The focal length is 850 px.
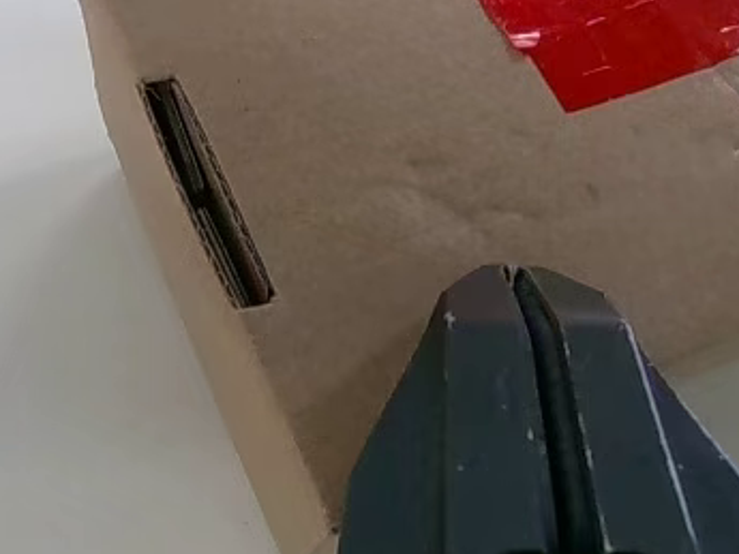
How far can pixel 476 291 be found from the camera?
0.092m

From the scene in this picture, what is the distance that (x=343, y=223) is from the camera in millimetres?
101

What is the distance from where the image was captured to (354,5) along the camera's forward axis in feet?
0.371

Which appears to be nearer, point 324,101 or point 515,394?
point 515,394

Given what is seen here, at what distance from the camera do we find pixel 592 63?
115 millimetres

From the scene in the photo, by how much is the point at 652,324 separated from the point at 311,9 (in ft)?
0.197

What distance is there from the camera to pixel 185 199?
0.103 m

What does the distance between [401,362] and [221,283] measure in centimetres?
2.2

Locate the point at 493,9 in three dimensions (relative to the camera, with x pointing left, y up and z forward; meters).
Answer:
(-0.017, 0.038, 0.116)

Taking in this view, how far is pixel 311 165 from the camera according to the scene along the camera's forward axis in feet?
0.340

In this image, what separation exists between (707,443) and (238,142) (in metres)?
0.065

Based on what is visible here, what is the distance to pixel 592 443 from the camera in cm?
6.3

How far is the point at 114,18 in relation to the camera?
0.357ft

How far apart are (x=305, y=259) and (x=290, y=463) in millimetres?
23

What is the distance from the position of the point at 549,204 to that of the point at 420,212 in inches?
0.66

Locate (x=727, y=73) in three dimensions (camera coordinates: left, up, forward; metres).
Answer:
(-0.052, 0.029, 0.116)

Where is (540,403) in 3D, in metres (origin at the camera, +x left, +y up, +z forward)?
(-0.015, -0.011, 0.071)

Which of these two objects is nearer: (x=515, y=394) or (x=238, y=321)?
(x=515, y=394)

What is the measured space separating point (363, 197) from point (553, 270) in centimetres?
2.5

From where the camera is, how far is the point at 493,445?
6.3 centimetres

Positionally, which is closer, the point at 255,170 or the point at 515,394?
the point at 515,394
